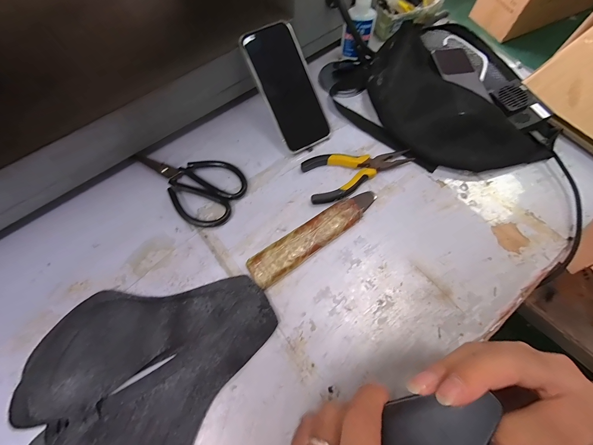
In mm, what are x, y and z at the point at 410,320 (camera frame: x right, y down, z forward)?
(132, 113, 310)

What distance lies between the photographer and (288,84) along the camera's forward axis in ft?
1.26

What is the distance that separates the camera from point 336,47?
46.6cm

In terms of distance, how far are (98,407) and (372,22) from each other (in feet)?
1.99

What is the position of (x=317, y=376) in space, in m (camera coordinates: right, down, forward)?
(0.023, 0.167, 0.291)

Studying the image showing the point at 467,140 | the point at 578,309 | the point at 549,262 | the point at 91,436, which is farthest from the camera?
the point at 578,309

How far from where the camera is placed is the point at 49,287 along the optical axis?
0.33 meters

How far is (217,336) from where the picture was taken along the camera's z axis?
11.69 inches

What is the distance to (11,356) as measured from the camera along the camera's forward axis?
0.30 meters

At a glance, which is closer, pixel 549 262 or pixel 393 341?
pixel 393 341

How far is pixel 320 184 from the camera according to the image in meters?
0.39

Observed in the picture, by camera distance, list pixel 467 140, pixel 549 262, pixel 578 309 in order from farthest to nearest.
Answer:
pixel 578 309 → pixel 467 140 → pixel 549 262

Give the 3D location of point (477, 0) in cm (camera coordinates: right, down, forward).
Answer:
(111.8, -137.0, 166.3)

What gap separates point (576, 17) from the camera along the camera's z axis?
62.38 inches

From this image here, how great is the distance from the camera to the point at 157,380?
28.6cm

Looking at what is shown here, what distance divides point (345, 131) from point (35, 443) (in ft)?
1.68

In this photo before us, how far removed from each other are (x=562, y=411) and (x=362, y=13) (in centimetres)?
50.2

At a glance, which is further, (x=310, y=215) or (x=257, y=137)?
(x=257, y=137)

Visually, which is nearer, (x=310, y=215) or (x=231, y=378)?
(x=231, y=378)

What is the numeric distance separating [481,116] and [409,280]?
0.25 metres

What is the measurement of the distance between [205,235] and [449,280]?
314 mm

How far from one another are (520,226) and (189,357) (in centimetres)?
43.9

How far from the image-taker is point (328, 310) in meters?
0.32
